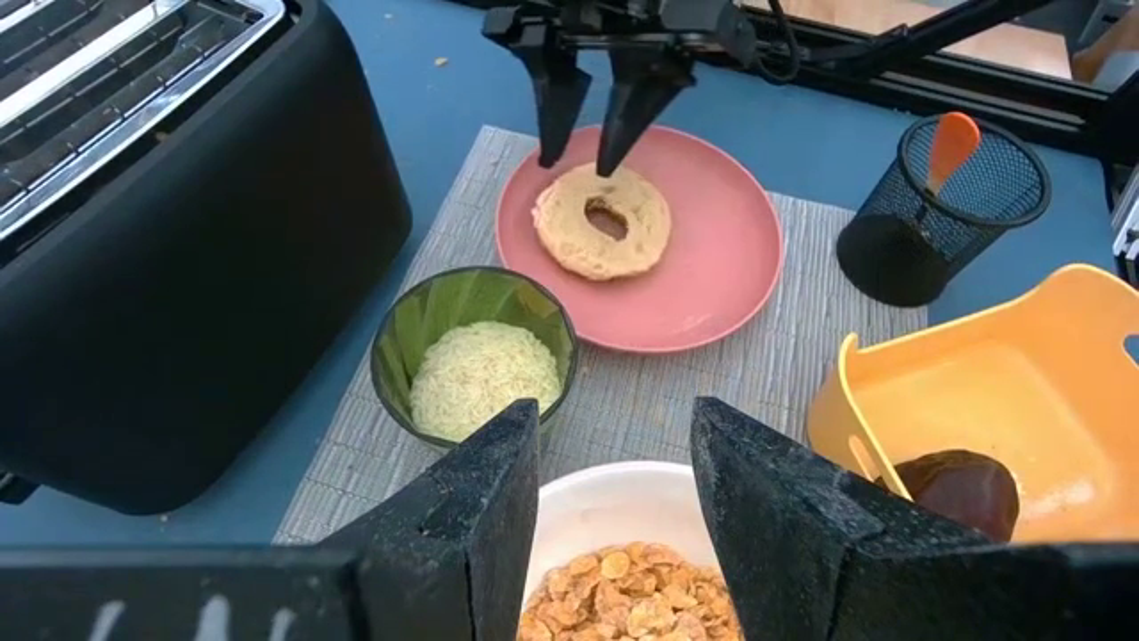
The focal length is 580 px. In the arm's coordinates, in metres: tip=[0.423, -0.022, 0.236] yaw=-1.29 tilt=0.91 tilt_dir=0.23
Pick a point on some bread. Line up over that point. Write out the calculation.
Bread: pixel (605, 225)
Going straight down, the gripper lands at: (566, 585)
Error right in the picture ≈ 0.026 m
Error up in the picture ≈ 0.242 m
Picture right, in the arm's axes = (cos(yaw), sin(yaw)) = (cos(-1.29), sin(-1.29)) = (0.277, -0.961)
Picture up, in the arm's axes = (-sin(yaw), cos(yaw)) = (0.961, 0.277)
Move = error right × picture right + error up × picture up = 0.026 × (0.277, -0.961) + 0.242 × (0.961, 0.277) = (0.240, 0.042) m
Target = tip + move = (0.423, -0.022) + (0.240, 0.042) = (0.663, 0.020) m
Length of the move = √(0.240² + 0.042²) = 0.244 m
Lined up before moving (within 0.02 m)? 0.244 ≥ 0.02, so no
